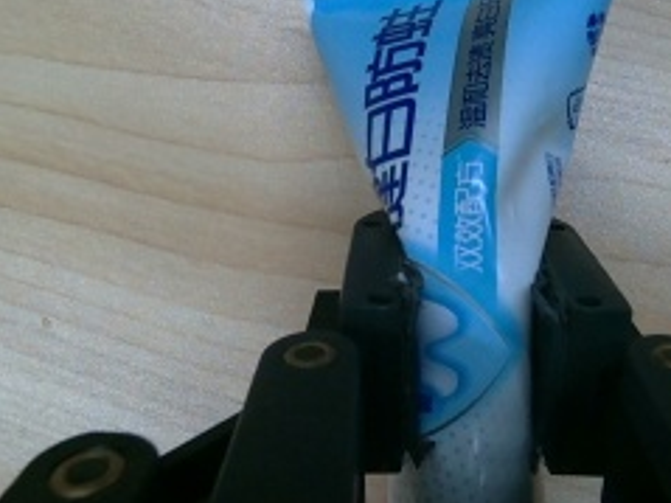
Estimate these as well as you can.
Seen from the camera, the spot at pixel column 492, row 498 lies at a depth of 8 centimetres.
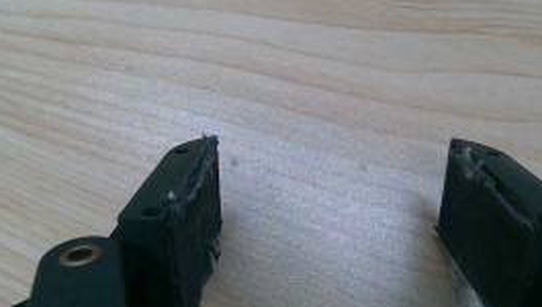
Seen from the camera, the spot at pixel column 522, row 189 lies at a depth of 7 centimetres.
